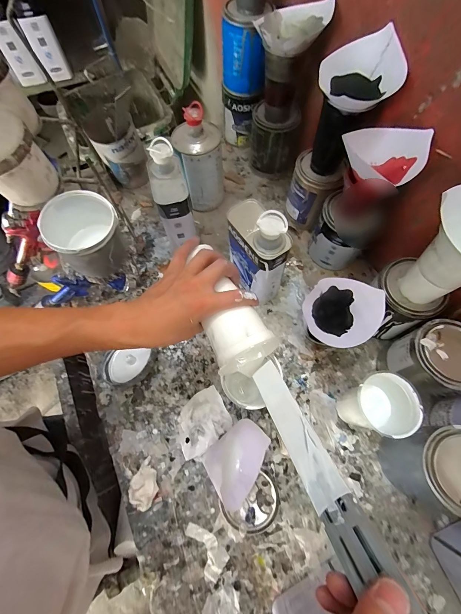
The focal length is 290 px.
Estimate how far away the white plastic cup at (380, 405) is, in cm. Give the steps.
Endpoints: (336, 406), (423, 406)
Real span ≈ 13.6 cm
Span in pixels = 423 - 336 = 87 px
Distance from the camera = focal length * real span / span in pixels = 290 * 13.6 / 87 = 45.3 cm
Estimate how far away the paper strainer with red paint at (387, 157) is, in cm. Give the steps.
Endpoints: (342, 137), (432, 140)
Real span ≈ 13.7 cm
Span in pixels = sqrt((432 - 342)^2 + (140 - 137)^2) = 90 px
Distance from the camera = focal length * real span / span in pixels = 290 * 13.7 / 90 = 44.1 cm
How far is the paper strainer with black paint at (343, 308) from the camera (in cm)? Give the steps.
Endpoints: (302, 312), (385, 312)
Real span ≈ 14.2 cm
Span in pixels = 385 - 302 = 83 px
Distance from the camera = focal length * real span / span in pixels = 290 * 14.2 / 83 = 49.6 cm
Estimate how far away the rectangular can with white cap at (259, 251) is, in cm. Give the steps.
Endpoints: (254, 199), (262, 304)
Real span ≈ 18.8 cm
Span in pixels = sqrt((262 - 254)^2 + (304 - 199)^2) = 105 px
Distance from the camera = focal length * real span / span in pixels = 290 * 18.8 / 105 = 51.9 cm
